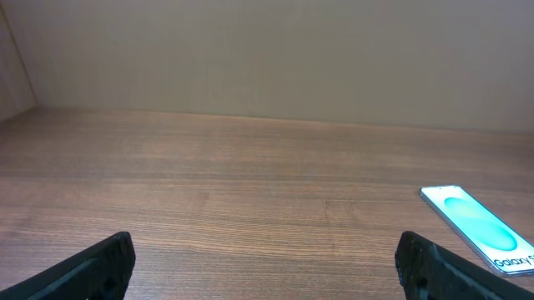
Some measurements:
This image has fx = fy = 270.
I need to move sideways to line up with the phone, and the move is 277 millimeters right.
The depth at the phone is 314 millimeters.
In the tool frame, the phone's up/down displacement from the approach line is 170 millimeters down.
